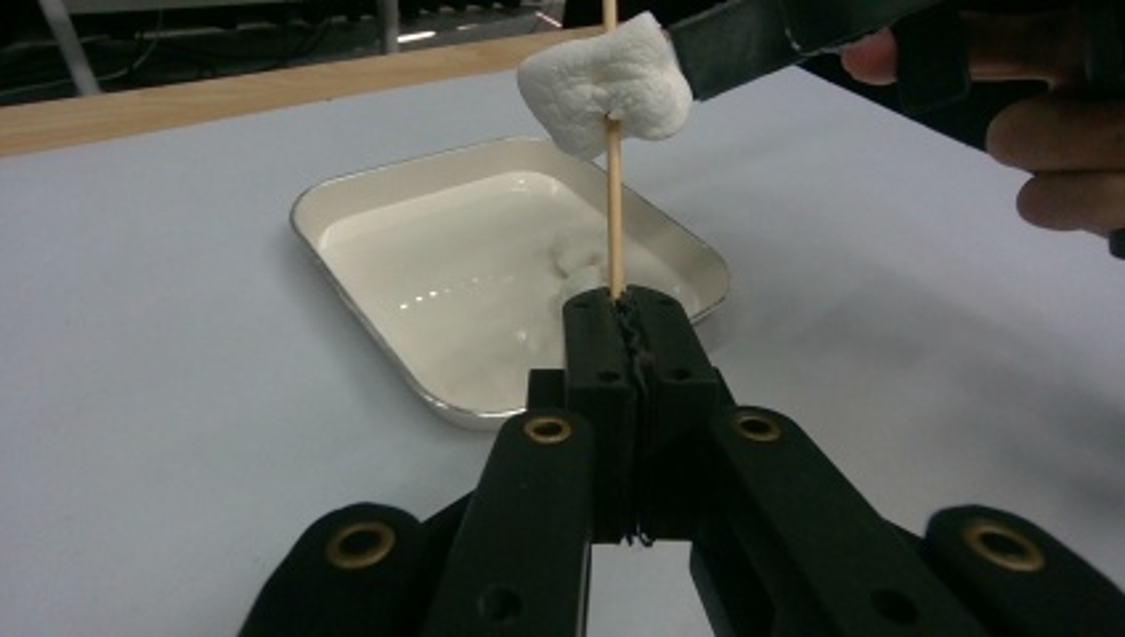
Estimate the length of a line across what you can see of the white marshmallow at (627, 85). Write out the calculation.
Actual size ≈ 4.1 cm
Opposite edges: (538, 119), (677, 66)
Size in the image = √((677 − 538)² + (119 − 66)²) = 149 px
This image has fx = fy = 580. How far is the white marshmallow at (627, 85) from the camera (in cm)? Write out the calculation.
Depth = focal length × actual size ÷ size in the image = 580 × 4.1 ÷ 149 = 16.0 cm
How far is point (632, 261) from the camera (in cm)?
27.8
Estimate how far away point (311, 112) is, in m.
0.338
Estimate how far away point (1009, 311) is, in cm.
29.8
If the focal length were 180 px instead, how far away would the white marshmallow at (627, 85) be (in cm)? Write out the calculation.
Depth = focal length × actual size ÷ size in the image = 180 × 4.1 ÷ 149 = 5.0 cm
